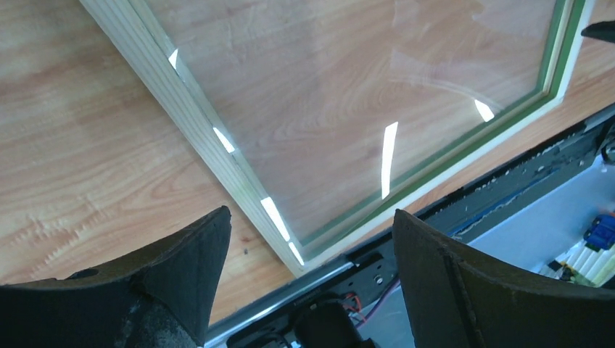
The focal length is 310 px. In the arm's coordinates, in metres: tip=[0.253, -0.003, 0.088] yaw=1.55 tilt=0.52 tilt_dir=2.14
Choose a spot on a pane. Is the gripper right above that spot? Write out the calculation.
Pane: pixel (317, 70)
Where the gripper would land: (257, 137)
Offset right in the image ≈ 0.043 m
Offset up in the image ≈ 0.041 m
Image right, in the arm's axes = (cos(yaw), sin(yaw)) = (cos(1.55), sin(1.55)) = (0.021, 1.000)
Image up, in the arm's axes = (-sin(yaw), cos(yaw)) = (-1.000, 0.021)
Move = offset right * image right + offset up * image up = 0.043 * (0.021, 1.000) + 0.041 * (-1.000, 0.021) = (-0.040, 0.044) m
Goal = tip + move = (0.253, -0.003) + (-0.040, 0.044) = (0.213, 0.041) m
Distance to move = sqrt((-0.040)^2 + 0.044^2) = 0.059 m
Lined up (within 0.02 m)? 0.059 >= 0.02, so no
